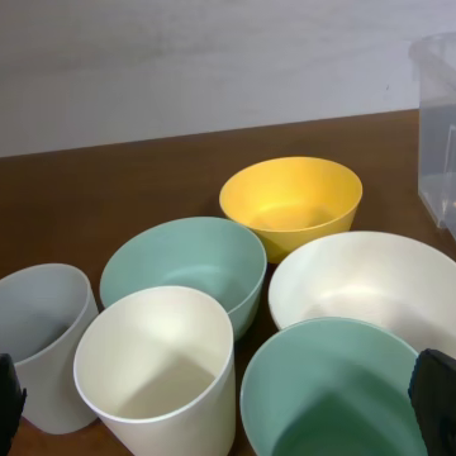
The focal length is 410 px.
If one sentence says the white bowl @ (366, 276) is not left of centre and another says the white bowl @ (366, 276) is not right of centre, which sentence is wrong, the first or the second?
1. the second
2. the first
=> 1. the second
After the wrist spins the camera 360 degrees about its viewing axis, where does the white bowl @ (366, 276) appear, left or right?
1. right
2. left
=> 1. right
